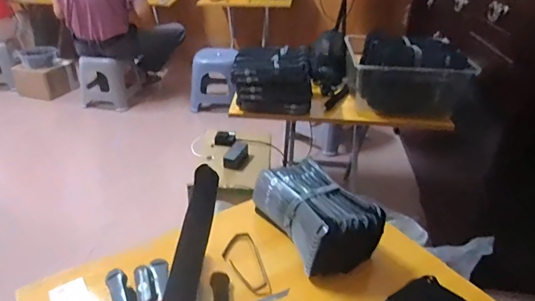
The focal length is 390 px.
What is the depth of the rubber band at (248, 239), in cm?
62.7
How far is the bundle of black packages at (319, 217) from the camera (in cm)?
65.3
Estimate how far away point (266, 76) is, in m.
1.022
